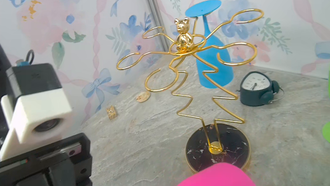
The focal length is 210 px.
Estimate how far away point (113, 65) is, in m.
0.911
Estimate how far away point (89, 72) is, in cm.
84.7
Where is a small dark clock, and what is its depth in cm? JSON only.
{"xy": [258, 89], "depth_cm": 57.0}
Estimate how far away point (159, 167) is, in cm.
55.2
